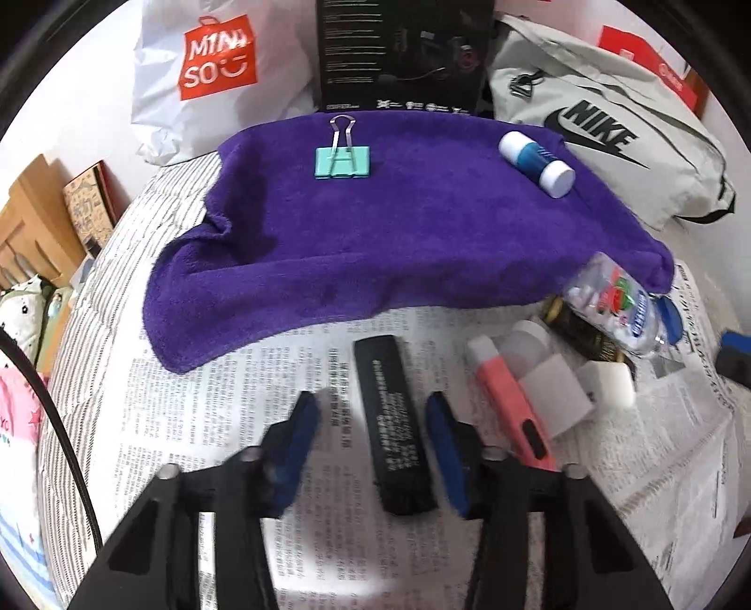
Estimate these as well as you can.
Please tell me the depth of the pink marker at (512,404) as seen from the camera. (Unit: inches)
4
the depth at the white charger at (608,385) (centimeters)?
10
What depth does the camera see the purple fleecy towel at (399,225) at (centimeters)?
18
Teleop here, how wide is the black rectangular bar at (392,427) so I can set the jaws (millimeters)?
21
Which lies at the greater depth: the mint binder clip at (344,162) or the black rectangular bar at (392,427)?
mint binder clip
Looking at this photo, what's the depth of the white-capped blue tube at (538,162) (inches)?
8
